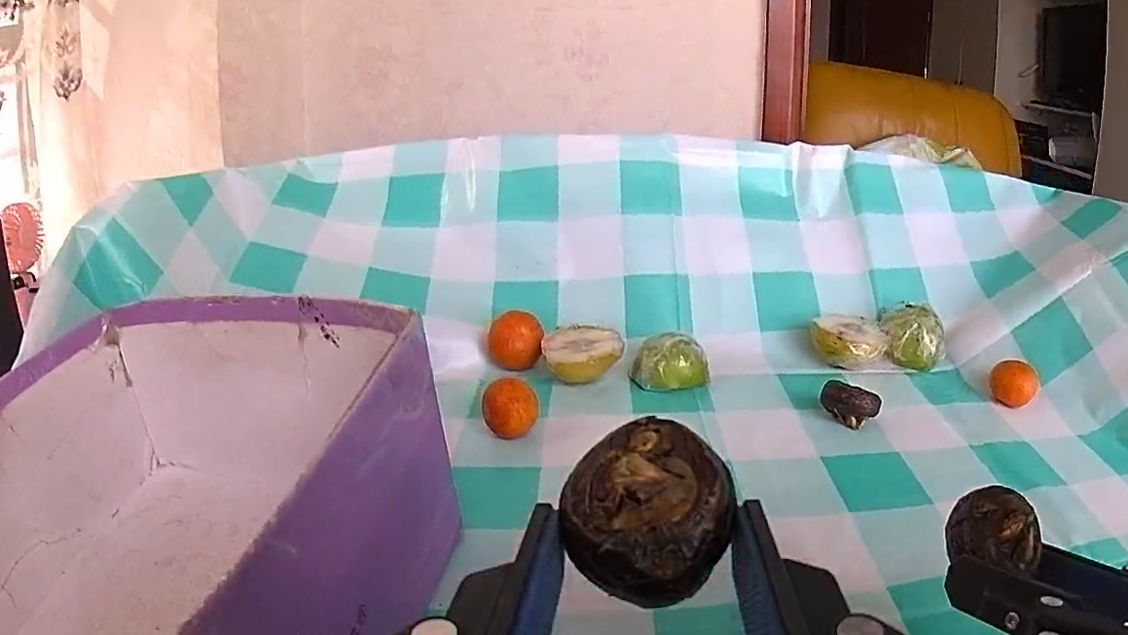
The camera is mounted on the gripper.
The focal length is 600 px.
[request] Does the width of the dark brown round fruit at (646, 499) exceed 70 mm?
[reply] no
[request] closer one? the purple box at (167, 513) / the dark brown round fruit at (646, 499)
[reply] That's the dark brown round fruit.
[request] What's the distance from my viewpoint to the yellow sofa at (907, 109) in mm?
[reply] Its depth is about 1378 mm.
